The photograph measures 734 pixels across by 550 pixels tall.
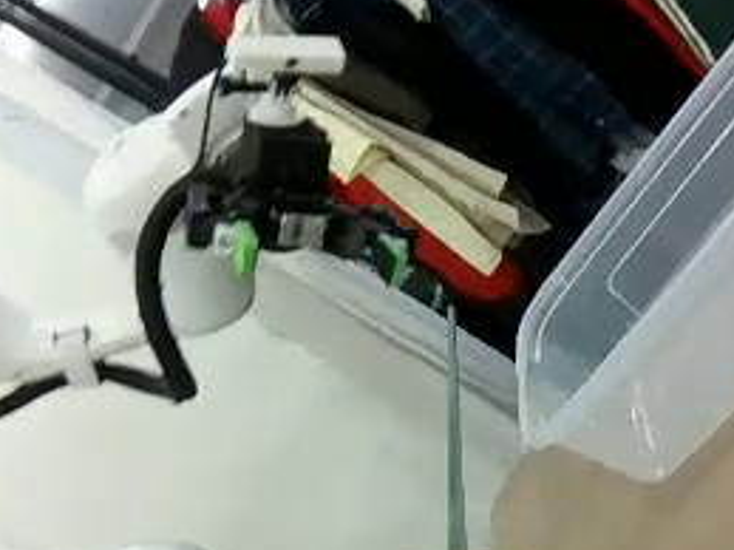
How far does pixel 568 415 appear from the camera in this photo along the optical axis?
2.060 ft

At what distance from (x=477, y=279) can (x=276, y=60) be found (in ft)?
4.74

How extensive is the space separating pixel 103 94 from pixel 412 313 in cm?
95.7

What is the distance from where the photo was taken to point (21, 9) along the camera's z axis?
2111 millimetres

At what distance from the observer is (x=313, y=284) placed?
216.5 centimetres

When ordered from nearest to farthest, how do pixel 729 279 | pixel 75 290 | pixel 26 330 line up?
pixel 729 279
pixel 26 330
pixel 75 290

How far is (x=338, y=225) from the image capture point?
672mm

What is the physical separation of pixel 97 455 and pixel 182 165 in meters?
1.46

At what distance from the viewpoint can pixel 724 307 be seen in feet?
1.93

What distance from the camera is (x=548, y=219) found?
2.00 metres

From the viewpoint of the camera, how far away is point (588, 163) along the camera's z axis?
6.056 ft

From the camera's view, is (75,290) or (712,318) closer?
(712,318)

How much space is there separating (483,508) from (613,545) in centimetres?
126.2

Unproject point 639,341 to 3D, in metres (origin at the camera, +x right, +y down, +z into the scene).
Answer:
(0.163, 0.039, 0.598)

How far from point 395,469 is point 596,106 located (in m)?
0.79

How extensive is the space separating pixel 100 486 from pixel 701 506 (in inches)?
66.32

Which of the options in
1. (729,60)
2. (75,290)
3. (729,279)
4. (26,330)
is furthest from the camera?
(75,290)

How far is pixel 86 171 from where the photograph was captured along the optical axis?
6.553 feet

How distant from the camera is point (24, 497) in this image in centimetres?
211.4

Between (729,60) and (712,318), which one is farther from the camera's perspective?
(729,60)

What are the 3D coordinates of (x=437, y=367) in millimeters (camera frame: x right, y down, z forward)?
(145, 189, 2100)

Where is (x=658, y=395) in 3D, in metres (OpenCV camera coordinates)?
(0.183, 0.075, 0.621)

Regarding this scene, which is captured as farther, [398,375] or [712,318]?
[398,375]
